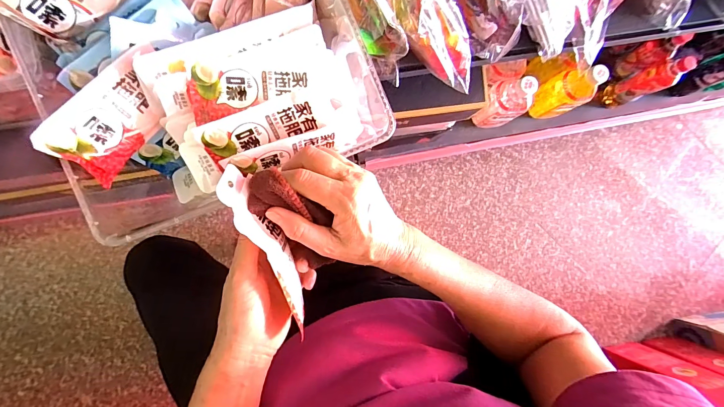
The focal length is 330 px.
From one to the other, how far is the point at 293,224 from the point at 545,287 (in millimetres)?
1011

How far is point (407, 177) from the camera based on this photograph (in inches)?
39.98

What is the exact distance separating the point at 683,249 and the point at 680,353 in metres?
0.322

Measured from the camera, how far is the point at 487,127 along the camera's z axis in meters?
0.879

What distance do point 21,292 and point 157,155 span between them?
902 millimetres

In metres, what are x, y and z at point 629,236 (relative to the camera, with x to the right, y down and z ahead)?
(0.830, 0.104, 1.033)

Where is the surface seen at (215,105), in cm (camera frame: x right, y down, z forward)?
(-14.8, -9.9, 33.7)

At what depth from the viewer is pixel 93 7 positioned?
0.324 m

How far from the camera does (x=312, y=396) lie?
11.42 inches

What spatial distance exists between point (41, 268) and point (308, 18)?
1038 mm

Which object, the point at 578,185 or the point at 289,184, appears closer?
the point at 289,184

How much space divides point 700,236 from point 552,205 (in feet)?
1.478

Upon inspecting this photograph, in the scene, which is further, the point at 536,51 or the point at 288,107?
the point at 536,51

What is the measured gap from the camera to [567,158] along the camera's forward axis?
106.0cm

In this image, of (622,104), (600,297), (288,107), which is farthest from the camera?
(600,297)

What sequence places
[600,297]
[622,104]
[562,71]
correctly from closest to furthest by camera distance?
[562,71] < [622,104] < [600,297]

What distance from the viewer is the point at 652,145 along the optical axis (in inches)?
42.61

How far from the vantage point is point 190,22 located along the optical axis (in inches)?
14.01

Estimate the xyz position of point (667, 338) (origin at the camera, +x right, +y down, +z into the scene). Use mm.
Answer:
(950, 421, 1034)

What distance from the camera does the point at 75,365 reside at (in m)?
0.905

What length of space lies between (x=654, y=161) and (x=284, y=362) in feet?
4.244

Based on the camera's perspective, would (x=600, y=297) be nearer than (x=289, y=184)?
No

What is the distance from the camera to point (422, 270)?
0.306 m
